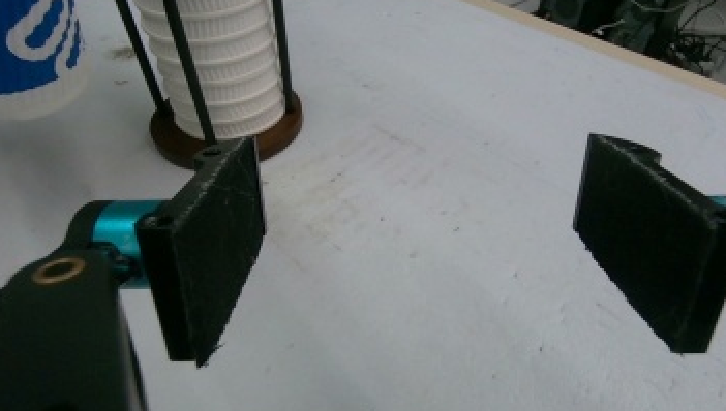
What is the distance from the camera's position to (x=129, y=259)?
8.1cm

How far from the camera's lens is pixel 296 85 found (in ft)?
1.236

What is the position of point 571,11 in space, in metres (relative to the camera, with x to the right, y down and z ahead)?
(0.704, -0.656, 1.450)

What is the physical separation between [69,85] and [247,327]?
0.132 m

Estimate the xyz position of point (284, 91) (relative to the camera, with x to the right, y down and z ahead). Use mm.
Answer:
(-55, -81, 318)

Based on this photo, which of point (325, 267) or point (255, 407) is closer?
point (255, 407)

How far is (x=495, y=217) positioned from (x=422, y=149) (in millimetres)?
76

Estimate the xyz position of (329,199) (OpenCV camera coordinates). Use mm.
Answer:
(-20, -4, 282)

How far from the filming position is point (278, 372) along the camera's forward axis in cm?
20.6

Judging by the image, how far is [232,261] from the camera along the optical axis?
9.4 centimetres

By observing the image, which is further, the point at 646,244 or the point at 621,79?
the point at 621,79

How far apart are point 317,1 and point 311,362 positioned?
0.427 metres

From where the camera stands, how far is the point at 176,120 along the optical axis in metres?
0.310

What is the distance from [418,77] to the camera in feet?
1.260

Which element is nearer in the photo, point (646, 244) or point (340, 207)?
point (646, 244)

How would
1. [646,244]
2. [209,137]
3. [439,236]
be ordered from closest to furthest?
[646,244] < [439,236] < [209,137]

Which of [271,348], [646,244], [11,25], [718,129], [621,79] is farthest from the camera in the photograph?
[621,79]

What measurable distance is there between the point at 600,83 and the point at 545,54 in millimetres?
63

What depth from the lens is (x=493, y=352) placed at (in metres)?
0.209

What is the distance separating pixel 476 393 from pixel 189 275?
0.526 ft

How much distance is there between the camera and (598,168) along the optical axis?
0.328 ft

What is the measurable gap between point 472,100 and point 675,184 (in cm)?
29.4

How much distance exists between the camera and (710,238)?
2.66 inches
